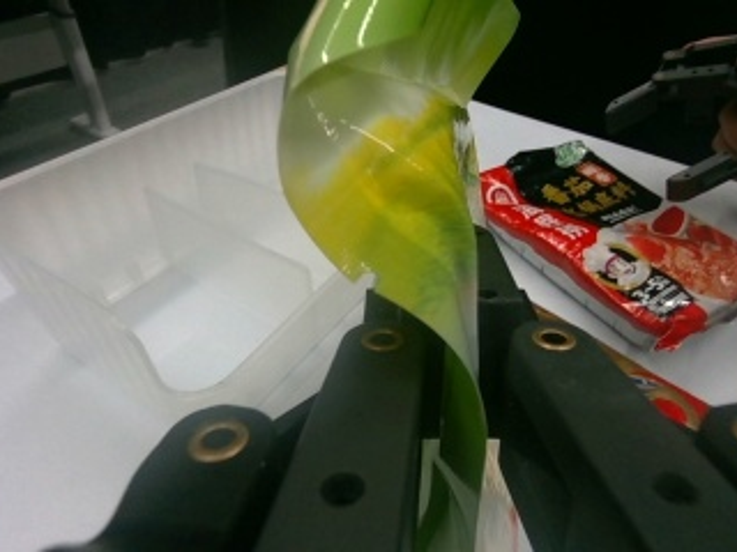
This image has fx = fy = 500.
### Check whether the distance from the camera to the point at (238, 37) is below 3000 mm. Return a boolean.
true

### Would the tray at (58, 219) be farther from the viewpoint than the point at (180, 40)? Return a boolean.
false

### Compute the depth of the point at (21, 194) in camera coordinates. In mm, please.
It's about 257 mm away.

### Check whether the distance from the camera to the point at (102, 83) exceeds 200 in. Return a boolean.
false

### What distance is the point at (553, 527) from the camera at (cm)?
Roughly 6.3 cm.

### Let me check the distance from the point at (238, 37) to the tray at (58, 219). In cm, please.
Roughly 119.9 cm.

